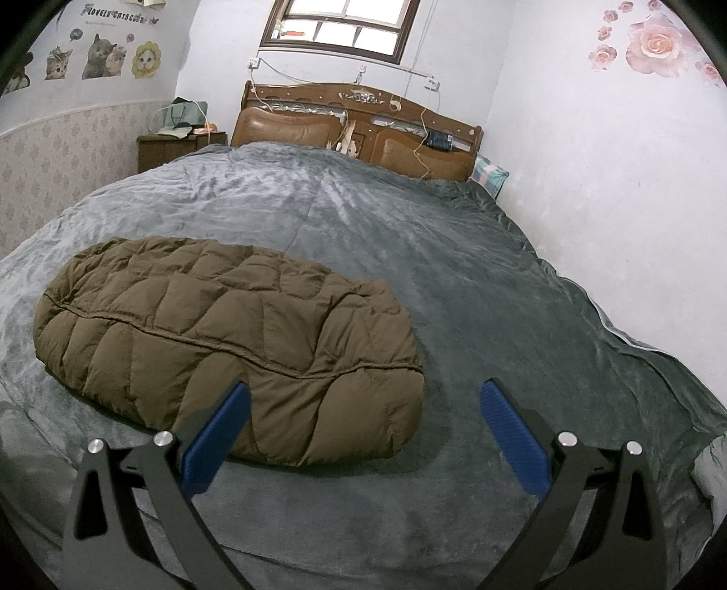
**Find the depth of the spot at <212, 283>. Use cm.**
It's roughly 29.7 centimeters from the lens.

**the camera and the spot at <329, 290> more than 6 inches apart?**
yes

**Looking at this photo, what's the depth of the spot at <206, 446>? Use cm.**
I'd estimate 6.5 centimeters.

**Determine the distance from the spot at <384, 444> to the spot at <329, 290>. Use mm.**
200 millimeters or so.

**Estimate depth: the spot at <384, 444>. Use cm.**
It's roughly 23.0 centimeters from the lens.

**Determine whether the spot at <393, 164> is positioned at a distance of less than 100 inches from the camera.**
yes

